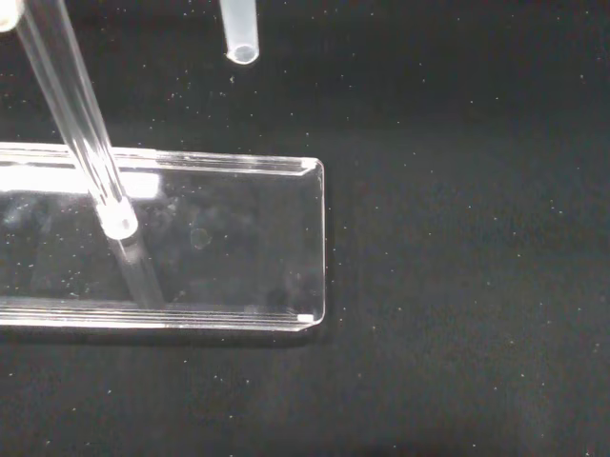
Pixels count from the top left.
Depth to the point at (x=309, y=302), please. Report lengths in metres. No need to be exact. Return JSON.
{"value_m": 0.27}
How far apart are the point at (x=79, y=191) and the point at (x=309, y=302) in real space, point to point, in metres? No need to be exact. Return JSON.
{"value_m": 0.13}
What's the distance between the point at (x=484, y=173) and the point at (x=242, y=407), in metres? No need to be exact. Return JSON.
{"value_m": 0.18}
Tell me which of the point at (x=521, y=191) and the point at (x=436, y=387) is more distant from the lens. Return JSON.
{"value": "point at (x=521, y=191)"}
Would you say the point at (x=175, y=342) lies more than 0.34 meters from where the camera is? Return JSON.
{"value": false}
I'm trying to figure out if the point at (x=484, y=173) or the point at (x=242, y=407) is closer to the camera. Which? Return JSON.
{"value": "point at (x=242, y=407)"}
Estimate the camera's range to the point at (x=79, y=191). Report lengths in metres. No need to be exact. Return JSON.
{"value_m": 0.29}
